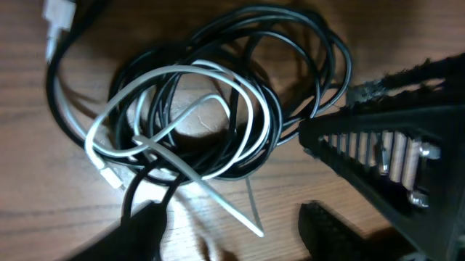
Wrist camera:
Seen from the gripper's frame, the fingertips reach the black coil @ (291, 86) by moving 1.7 in to the right, 0.9 in up and 4.1 in forward.
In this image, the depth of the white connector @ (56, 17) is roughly 4.6 in.
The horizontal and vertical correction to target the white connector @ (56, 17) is 3.5 in to the left and 2.8 in up.
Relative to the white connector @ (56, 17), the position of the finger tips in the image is lower.
